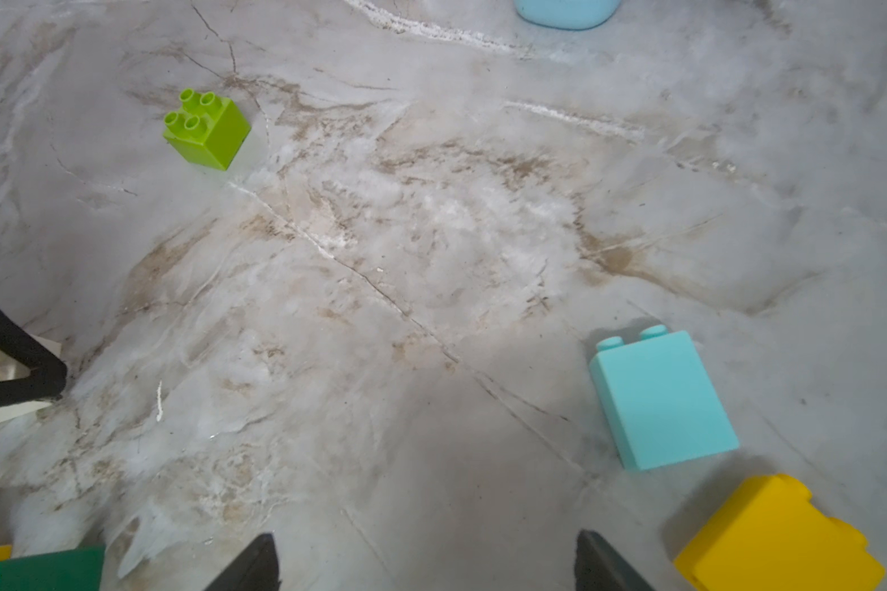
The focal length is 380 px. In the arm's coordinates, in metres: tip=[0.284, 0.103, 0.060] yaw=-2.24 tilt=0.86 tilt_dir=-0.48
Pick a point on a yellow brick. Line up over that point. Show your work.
Yellow brick: pixel (779, 570)
Where the gripper would land: (457, 537)
Offset right in the picture ~ 0.094 m
Offset up in the picture ~ -0.004 m
Picture right, in the arm's axes = (cos(yaw), sin(yaw)) = (cos(-2.24), sin(-2.24)) = (-0.620, -0.784)
Picture up, in the arm's axes = (-sin(yaw), cos(yaw)) = (0.784, -0.620)
Move = offset right * picture right + offset up * picture up = 0.094 * (-0.620, -0.784) + (-0.004) * (0.784, -0.620) = (-0.061, -0.071) m
Goal = tip + move = (0.284, 0.103) + (-0.061, -0.071) = (0.223, 0.032) m
Distance to move = sqrt((-0.061)**2 + (-0.071)**2) = 0.094 m
Already lined up (within 0.02 m)? 0.094 >= 0.02, so no
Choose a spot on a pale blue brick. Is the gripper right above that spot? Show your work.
Pale blue brick: pixel (664, 405)
Where the gripper would land: (457, 537)
Offset right in the picture ~ 0.072 m
Offset up in the picture ~ 0.040 m
Picture right, in the arm's axes = (cos(yaw), sin(yaw)) = (cos(-2.24), sin(-2.24)) = (-0.620, -0.784)
Picture up, in the arm's axes = (-sin(yaw), cos(yaw)) = (0.784, -0.620)
Move = offset right * picture right + offset up * picture up = 0.072 * (-0.620, -0.784) + 0.040 * (0.784, -0.620) = (-0.013, -0.081) m
Goal = tip + move = (0.284, 0.103) + (-0.013, -0.081) = (0.271, 0.022) m
Distance to move = sqrt((-0.013)**2 + (-0.081)**2) = 0.082 m
Lined up (within 0.02 m)? 0.082 >= 0.02, so no
